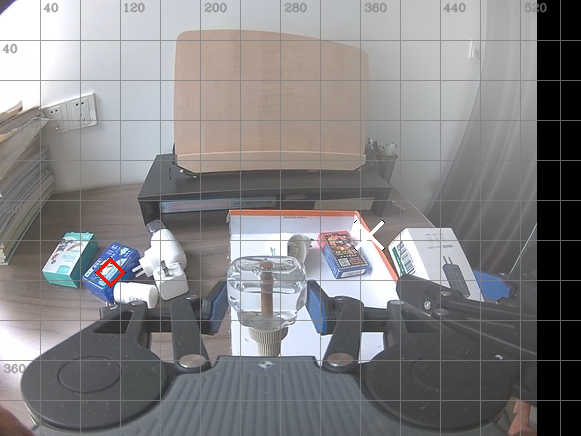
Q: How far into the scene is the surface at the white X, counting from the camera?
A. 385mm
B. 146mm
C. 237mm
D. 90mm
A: A.
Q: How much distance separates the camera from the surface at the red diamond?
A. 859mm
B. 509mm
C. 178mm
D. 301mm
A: D.
